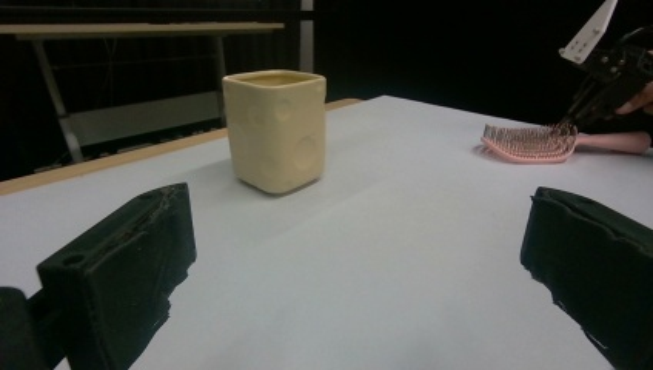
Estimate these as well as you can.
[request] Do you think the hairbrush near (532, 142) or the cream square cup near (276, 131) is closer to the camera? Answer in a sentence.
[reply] Of the two, the hairbrush near (532, 142) and the cream square cup near (276, 131), the one nearest the camera is the cream square cup.
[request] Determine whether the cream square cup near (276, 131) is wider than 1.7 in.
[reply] yes
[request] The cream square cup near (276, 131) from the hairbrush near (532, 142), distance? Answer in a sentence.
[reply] The estimated distance from the hairbrush near (532, 142) to the cream square cup near (276, 131) is 35.5 cm.
